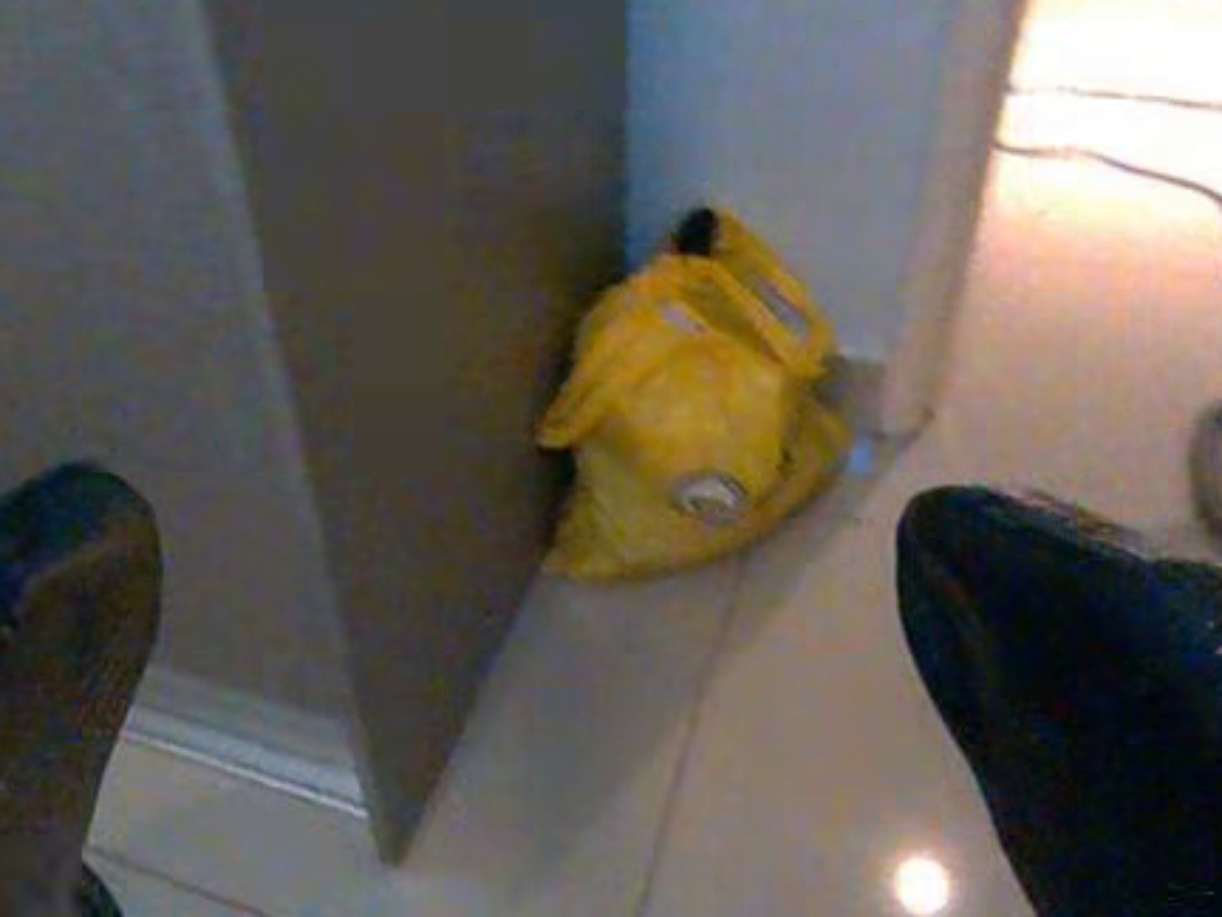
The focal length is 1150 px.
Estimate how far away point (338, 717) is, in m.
0.863
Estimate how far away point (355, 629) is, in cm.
72.5
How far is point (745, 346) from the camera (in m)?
0.926
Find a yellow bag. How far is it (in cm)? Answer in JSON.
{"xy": [691, 408], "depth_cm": 90.7}
